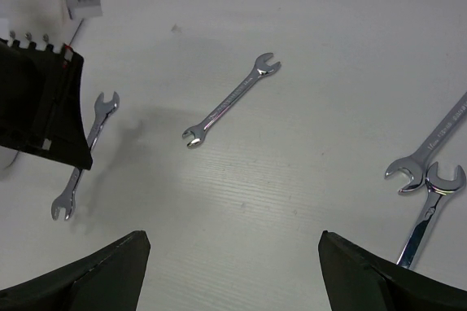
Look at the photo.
<question>How much space is there between your fingertips and the silver open-end wrench at 414,164?</question>
<answer>Approx. 23.2 centimeters.</answer>
